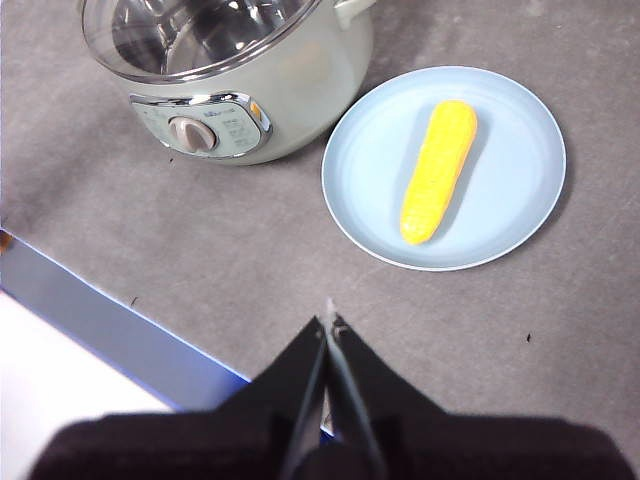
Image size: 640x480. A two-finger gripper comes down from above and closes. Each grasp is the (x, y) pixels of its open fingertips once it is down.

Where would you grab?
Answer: [[406, 175], [471, 187]]

